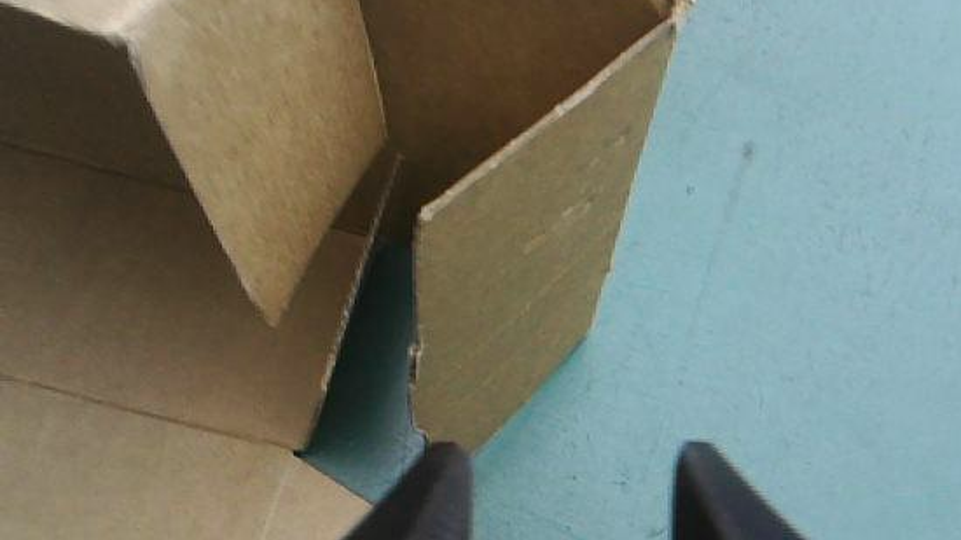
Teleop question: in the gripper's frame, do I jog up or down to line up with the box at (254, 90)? up
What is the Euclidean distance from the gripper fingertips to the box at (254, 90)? 158 millimeters
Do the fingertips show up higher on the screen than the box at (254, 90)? no
